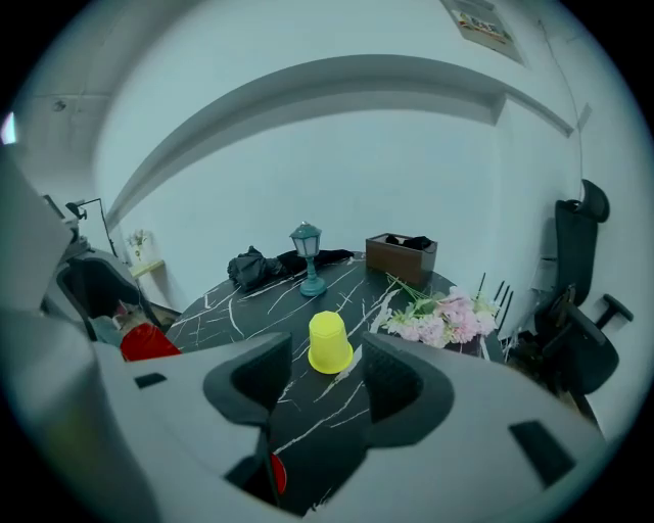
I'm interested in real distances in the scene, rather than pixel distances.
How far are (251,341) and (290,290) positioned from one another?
0.38 m

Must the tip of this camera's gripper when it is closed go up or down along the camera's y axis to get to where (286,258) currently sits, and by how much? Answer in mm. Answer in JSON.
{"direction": "up", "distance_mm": 57}

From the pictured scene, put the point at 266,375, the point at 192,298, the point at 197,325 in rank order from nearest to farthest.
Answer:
the point at 266,375 → the point at 197,325 → the point at 192,298

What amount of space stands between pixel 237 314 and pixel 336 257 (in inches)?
16.20

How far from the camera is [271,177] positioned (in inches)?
25.40

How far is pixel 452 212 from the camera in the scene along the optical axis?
568 millimetres

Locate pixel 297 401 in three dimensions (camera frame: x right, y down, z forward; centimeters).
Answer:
(-3.9, 19.6, 16.6)

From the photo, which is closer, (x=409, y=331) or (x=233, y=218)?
(x=409, y=331)

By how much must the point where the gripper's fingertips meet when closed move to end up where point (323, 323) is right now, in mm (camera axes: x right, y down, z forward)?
(3, 37, 102)

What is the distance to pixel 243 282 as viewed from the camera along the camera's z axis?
0.45m

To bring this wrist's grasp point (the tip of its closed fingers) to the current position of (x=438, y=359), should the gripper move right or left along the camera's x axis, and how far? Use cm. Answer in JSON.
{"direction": "right", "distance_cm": 5.8}

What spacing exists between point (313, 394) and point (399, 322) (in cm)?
17.7

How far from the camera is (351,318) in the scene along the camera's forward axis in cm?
31.6

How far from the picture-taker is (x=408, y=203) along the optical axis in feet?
1.95

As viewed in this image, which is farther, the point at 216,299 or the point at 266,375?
the point at 216,299

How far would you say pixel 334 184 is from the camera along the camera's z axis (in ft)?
2.03

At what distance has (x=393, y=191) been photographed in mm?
588

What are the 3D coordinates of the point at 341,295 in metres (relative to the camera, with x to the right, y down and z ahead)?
(0.041, 0.093, 0.395)

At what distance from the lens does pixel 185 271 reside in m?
1.02

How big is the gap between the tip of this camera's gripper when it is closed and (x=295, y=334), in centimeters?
21.2

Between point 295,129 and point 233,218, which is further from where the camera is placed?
point 233,218

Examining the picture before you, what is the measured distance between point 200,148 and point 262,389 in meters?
1.14

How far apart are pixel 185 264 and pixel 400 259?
146.2 centimetres

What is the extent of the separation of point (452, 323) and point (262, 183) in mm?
837

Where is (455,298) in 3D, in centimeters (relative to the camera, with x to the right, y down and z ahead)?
(21.4, 6.4, 20.7)

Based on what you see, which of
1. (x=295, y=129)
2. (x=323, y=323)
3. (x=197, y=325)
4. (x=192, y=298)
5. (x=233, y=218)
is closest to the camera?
(x=323, y=323)

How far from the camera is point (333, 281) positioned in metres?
0.47
